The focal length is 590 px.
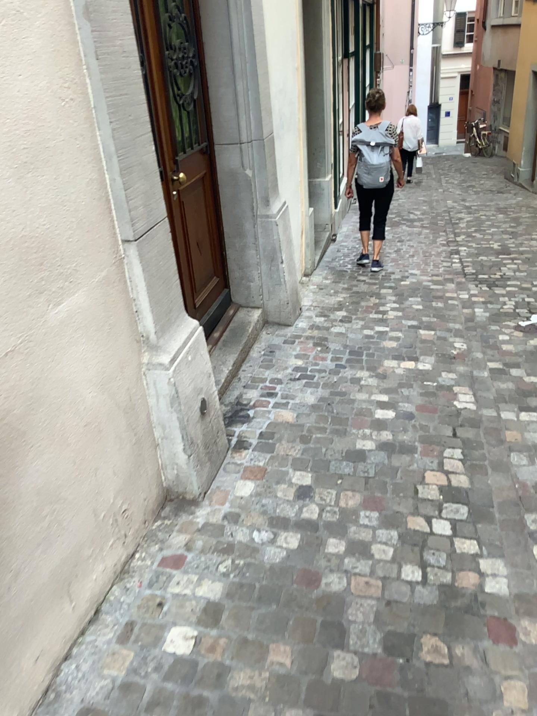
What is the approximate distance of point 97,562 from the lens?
1922 millimetres

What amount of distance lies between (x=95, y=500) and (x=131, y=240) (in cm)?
87

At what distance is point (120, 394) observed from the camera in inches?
81.1

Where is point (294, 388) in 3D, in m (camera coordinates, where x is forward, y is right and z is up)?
(3.34, 0.15, -0.22)

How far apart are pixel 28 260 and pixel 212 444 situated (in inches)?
50.6

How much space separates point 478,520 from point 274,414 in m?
1.17

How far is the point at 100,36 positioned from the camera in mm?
1781

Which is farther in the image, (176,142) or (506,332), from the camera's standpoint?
(506,332)

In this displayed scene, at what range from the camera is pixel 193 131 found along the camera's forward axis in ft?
11.4

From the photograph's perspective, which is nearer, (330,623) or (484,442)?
(330,623)

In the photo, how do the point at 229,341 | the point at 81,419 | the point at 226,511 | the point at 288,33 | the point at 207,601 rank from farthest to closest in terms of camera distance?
the point at 288,33 → the point at 229,341 → the point at 226,511 → the point at 207,601 → the point at 81,419

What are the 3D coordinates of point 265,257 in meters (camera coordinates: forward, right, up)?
(4.05, -0.01, 0.63)

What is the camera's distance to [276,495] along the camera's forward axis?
2461 mm

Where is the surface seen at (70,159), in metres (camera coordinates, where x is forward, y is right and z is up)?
(1.67, -0.56, 0.54)

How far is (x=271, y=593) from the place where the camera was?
1.96m

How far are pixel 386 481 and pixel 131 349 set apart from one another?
1207 mm

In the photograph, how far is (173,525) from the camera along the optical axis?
90.4 inches

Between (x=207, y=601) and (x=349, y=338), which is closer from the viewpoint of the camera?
(x=207, y=601)

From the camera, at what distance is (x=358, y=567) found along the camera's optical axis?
2.06m

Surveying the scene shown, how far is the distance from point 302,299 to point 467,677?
3366mm

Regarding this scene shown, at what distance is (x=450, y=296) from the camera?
15.9 feet

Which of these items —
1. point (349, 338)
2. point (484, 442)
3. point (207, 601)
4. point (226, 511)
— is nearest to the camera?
point (207, 601)

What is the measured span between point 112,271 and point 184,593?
1.10 m
